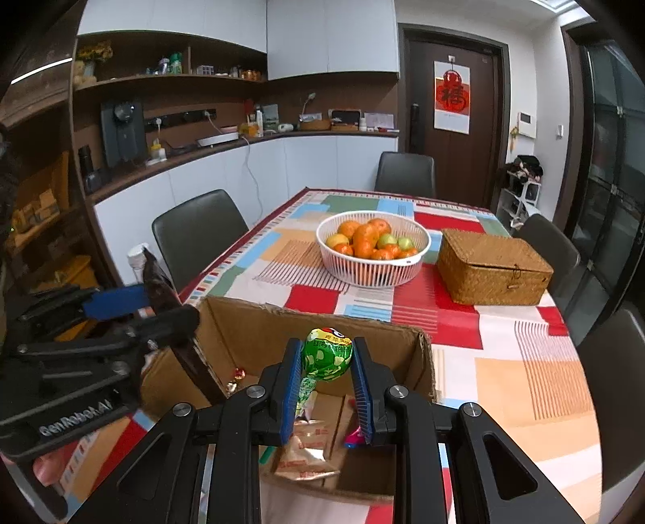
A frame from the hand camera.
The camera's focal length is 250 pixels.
How far away does pixel 371,372 sit from the point where this was shot (metres)?
Answer:
0.089 metres.
Find the depth of the closed wicker box at 493,267. I need it in metres.
Answer:
0.393 metres.
what depth is the patchwork-clothed table at 524,363 at
I need it in metres.
Answer:
0.310 metres.
Check whether the small wrapped candy at 236,379 lies at a greater depth than the gold snack packet at 311,451. Return a boolean.
Answer:
True
what depth is the lollipop at 326,354 at
I need it in metres.
Answer:
0.103 metres.
Estimate, in the real 3D scene, the distance from the closed wicker box at 493,267 to pixel 390,91. I need it in metres.
Answer:
1.925 metres.
How far is it from the lollipop at 326,354 over to the small wrapped candy at 236,379 (metres)?
Answer:
0.263 metres.
